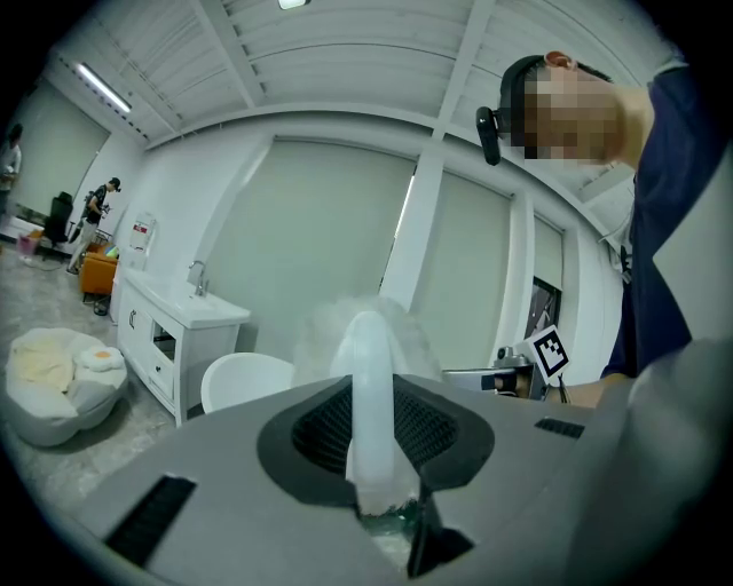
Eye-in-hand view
Measured from the camera, the farther of the surface at column 502, row 274 and the surface at column 509, row 330 is the surface at column 502, row 274.
The distance from the camera to the surface at column 353, row 192 comes out to 1.3 meters.
Along the camera's viewing axis, the surface at column 479, row 335 is 1.2 meters out.
The estimated depth of the surface at column 376, row 160 from the camera is 1.4 meters.
The distance from the camera to the surface at column 250, row 275 is 1.2 meters.
